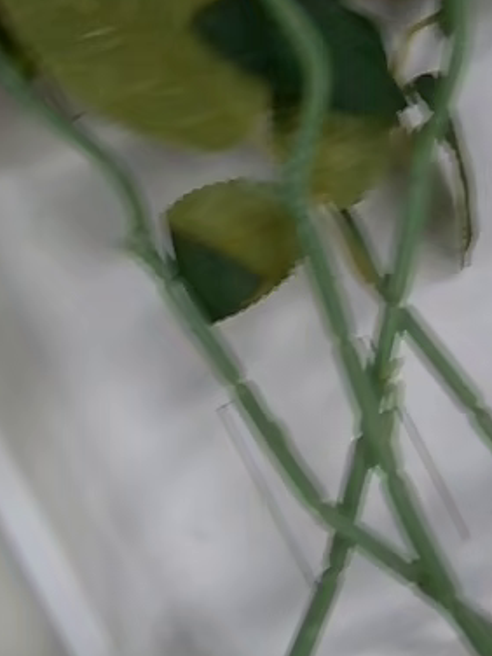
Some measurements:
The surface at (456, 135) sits 20.4cm from the camera.
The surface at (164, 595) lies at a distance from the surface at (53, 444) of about 6.2cm.
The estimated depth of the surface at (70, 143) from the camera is 20.8cm.
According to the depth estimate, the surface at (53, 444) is 22.1cm from the camera.
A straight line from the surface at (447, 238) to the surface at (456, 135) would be 3.1cm long.
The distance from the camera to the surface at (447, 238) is 21.3cm.
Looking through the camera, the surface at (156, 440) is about 22.4cm away.
